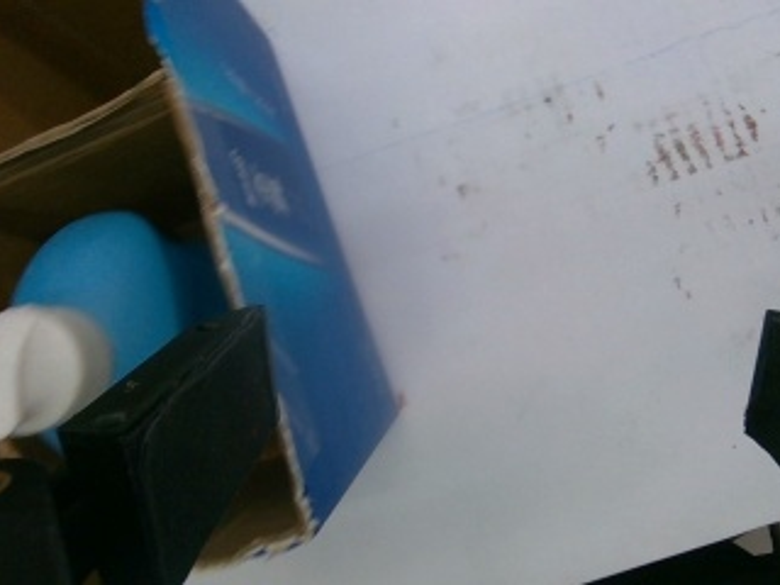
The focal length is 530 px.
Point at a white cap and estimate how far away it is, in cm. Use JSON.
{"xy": [35, 357], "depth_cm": 13.1}
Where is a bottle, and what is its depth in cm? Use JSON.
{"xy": [120, 286], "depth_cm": 16.0}
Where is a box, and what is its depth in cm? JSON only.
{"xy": [101, 132], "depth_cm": 17.7}
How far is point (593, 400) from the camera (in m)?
0.327
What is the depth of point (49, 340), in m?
0.134
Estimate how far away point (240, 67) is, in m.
0.238
